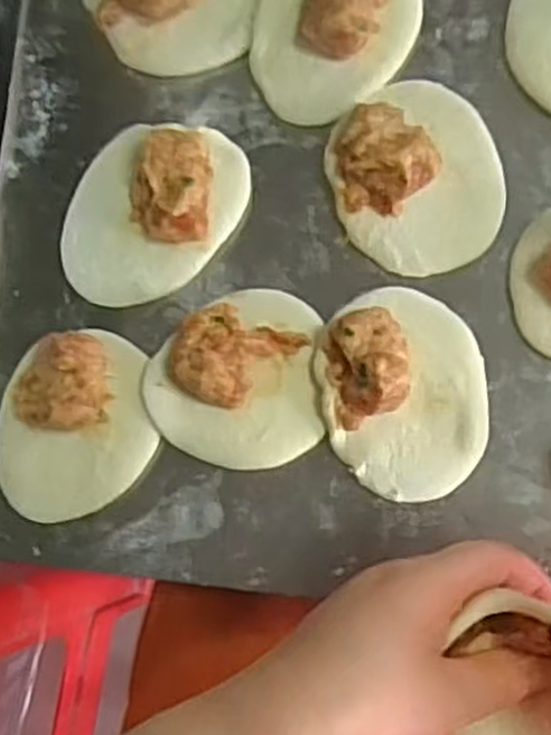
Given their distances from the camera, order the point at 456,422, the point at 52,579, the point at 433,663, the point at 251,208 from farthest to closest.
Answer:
the point at 52,579 → the point at 251,208 → the point at 456,422 → the point at 433,663

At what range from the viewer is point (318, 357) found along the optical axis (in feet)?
1.371

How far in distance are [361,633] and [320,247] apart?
8.45 inches

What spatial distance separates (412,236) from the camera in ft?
1.405

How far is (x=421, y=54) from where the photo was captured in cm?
45.2

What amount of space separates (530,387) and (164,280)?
0.189 metres

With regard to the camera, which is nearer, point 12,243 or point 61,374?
point 61,374

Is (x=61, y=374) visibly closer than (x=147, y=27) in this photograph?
Yes

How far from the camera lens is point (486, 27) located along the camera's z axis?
17.70 inches

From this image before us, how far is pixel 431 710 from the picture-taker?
0.283m

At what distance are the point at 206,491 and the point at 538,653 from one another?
0.179 metres

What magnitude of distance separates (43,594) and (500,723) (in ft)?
2.268

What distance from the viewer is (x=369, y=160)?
417 mm

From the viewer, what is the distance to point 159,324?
0.442m

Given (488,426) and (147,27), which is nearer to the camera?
(488,426)

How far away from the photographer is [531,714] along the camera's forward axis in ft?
1.057

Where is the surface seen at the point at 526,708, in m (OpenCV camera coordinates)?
(0.098, 0.133, 0.323)

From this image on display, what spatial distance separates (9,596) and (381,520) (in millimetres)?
580

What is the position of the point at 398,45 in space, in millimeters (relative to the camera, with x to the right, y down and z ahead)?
(62, -162, 449)

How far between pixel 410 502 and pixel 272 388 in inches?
3.42

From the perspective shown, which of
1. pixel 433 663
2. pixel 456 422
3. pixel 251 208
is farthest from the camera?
pixel 251 208

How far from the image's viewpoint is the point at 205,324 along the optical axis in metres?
0.411

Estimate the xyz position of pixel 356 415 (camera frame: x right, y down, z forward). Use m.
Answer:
(0.038, 0.023, 0.404)
